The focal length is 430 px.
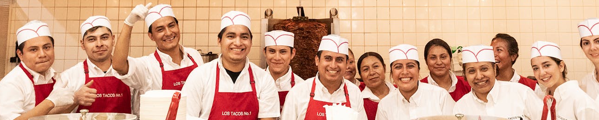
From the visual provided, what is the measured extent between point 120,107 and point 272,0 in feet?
9.01

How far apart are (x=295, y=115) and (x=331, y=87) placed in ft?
1.17

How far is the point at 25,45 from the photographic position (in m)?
2.94

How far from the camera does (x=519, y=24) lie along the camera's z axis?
5.57 metres

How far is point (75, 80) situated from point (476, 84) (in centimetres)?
305

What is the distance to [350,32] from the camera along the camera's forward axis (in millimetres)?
5613

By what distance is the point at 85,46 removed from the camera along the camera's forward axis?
3301mm

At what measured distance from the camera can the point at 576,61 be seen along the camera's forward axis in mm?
5469

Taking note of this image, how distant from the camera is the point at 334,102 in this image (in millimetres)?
3249

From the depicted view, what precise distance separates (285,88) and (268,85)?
571 millimetres

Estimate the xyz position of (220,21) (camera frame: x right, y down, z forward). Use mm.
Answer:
(-1024, -493, 5587)

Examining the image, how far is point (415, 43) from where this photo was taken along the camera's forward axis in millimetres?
5579

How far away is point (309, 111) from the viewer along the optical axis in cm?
318

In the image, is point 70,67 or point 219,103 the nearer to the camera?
point 219,103

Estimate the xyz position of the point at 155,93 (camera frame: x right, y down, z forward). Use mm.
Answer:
(-575, 132, 1738)

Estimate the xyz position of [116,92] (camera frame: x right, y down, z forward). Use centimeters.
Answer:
(-139, 25, 330)

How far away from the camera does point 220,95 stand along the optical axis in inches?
122

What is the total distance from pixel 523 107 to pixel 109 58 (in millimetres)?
3179

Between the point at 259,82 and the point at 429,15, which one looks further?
the point at 429,15

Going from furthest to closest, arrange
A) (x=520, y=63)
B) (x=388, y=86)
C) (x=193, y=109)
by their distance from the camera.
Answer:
(x=520, y=63)
(x=388, y=86)
(x=193, y=109)

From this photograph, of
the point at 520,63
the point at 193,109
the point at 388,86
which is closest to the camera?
the point at 193,109

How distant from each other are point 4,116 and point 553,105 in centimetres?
299

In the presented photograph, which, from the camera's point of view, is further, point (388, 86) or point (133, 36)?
point (133, 36)
